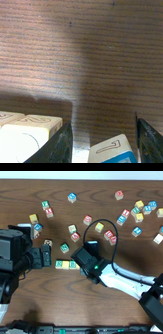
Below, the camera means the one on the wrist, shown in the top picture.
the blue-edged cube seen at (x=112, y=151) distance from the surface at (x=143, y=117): 40 mm.
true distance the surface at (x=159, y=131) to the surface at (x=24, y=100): 110 mm.
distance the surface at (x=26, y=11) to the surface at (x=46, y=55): 40 mm.
